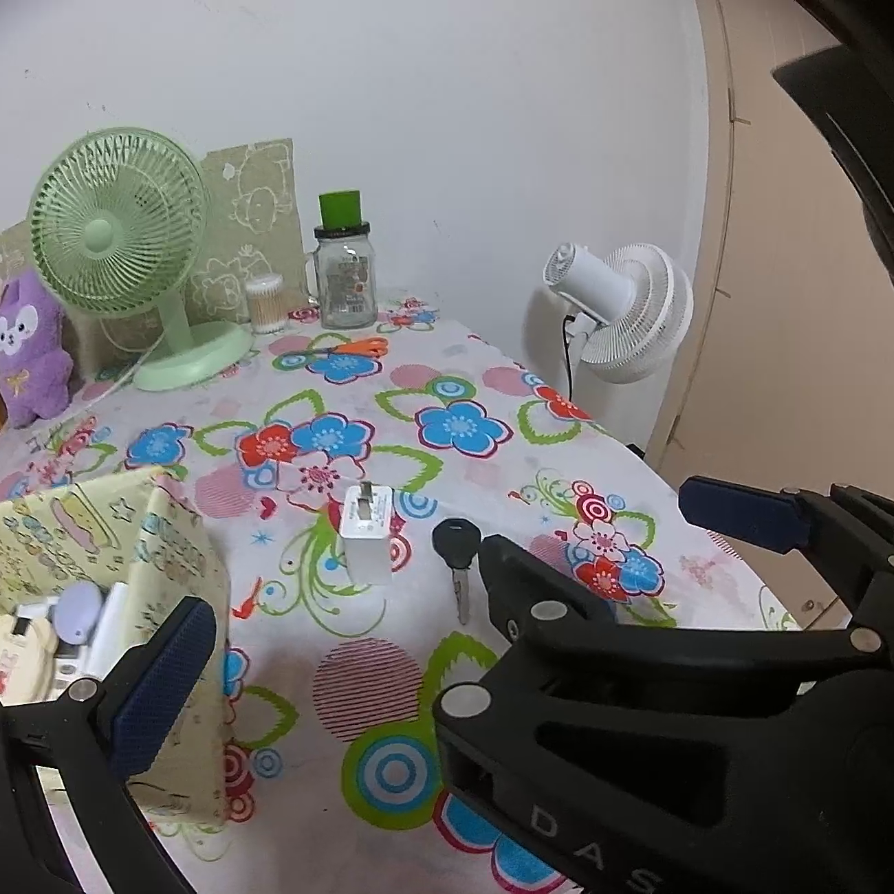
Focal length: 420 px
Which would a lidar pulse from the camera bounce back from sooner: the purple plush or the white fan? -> the purple plush
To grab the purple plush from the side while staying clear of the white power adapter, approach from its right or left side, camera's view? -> left
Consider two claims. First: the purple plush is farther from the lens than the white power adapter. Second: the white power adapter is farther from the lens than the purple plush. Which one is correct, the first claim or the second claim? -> the first claim
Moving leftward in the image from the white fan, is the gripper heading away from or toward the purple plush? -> toward
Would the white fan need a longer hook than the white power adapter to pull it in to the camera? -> yes
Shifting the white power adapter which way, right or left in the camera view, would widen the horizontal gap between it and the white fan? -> left
